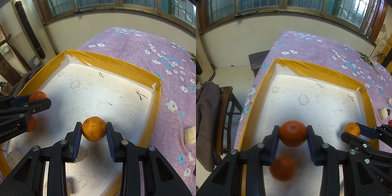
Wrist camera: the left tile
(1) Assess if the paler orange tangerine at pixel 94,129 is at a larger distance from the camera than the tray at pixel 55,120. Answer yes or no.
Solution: No.
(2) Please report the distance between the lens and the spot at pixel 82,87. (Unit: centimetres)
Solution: About 18.2 cm from the camera.
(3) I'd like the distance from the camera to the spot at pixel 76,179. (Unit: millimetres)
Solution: The depth is 95 mm.
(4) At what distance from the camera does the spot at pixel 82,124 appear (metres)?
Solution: About 0.108 m from the camera.
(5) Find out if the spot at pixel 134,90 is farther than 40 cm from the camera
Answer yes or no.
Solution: No.
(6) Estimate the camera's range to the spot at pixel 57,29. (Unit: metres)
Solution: Looks like 1.161 m.
